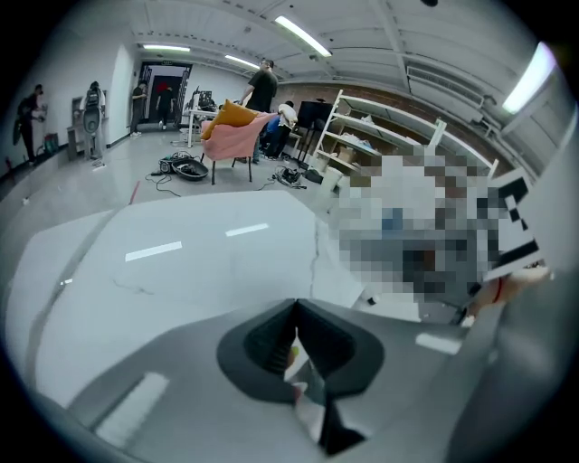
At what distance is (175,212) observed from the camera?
29.2 centimetres

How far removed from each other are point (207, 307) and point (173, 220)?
0.771 ft

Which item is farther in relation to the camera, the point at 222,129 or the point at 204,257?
the point at 222,129

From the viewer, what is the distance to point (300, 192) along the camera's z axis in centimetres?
193.9

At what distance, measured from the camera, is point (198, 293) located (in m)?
0.188

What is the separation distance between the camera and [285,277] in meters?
0.276

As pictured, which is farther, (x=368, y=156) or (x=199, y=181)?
(x=368, y=156)

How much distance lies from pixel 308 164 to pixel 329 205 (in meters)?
2.129

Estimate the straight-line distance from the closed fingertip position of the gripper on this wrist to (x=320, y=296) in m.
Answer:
0.184

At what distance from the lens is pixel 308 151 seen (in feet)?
11.183

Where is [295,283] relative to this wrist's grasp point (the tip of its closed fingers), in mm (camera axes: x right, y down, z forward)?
(-5, 55, 162)

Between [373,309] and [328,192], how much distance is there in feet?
6.994

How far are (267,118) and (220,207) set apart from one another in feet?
4.671

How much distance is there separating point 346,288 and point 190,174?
1.736 m

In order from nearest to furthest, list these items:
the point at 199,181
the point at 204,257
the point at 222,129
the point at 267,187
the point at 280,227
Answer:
the point at 204,257
the point at 280,227
the point at 222,129
the point at 199,181
the point at 267,187

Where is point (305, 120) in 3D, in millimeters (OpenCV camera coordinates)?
(292, -2859, 2955)

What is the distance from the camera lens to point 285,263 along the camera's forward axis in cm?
30.4

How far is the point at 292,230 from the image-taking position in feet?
1.340

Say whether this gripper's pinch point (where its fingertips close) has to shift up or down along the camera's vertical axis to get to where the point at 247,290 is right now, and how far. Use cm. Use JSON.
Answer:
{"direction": "down", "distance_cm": 5.3}

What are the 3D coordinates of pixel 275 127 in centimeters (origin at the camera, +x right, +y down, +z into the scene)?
(-43.8, -247.9, 276.7)

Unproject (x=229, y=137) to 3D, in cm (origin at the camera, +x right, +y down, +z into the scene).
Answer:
(-62.6, -91.7, 109.9)

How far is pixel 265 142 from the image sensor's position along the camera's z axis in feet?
9.977

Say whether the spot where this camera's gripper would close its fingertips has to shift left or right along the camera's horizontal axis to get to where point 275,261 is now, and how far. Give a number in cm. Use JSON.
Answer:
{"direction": "left", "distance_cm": 4.9}

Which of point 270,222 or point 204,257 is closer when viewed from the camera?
point 204,257

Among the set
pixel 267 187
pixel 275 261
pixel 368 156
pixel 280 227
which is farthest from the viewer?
pixel 368 156

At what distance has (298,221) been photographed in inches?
18.00

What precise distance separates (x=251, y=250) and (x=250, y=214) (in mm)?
135
